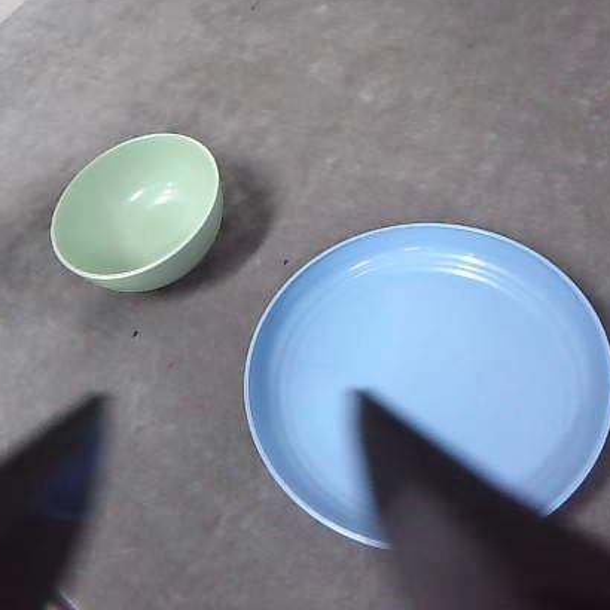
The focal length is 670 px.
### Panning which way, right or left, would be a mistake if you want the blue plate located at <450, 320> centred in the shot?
left

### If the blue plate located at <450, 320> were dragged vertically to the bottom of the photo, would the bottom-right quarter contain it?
yes

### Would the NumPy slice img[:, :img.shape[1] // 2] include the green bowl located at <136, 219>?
yes

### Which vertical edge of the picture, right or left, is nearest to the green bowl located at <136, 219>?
left

